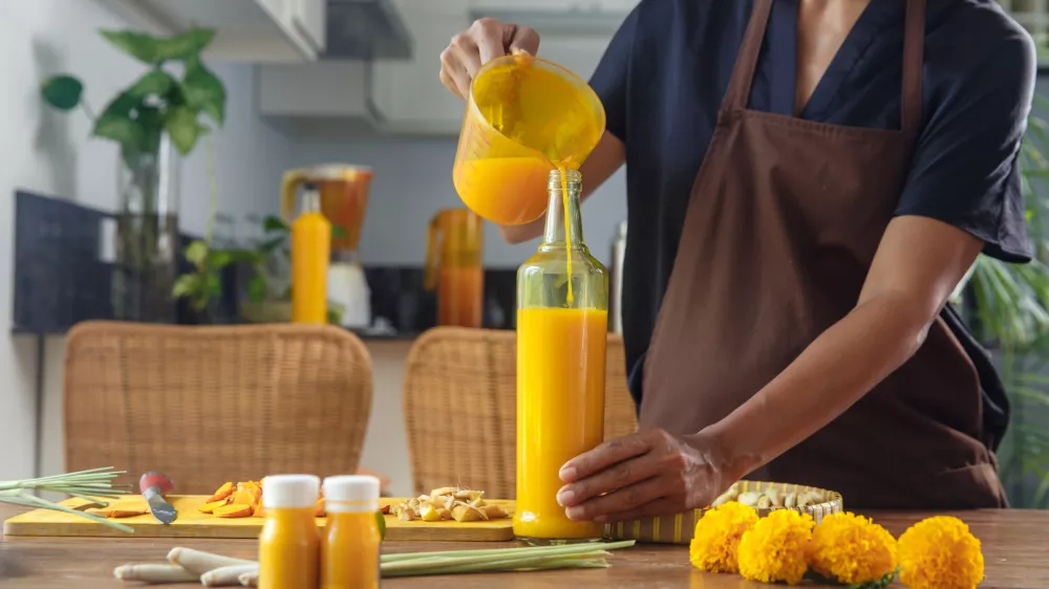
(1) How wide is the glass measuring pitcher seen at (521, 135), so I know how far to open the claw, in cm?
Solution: 11.4 cm
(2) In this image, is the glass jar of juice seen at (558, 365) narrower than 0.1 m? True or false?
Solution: true
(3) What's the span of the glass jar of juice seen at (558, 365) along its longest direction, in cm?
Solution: 31.6 cm
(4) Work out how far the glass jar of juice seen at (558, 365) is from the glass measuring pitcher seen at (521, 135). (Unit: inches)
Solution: 8.9 in
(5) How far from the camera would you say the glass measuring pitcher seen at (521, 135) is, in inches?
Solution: 62.0 in
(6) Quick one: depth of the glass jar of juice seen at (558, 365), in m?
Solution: 1.480 m
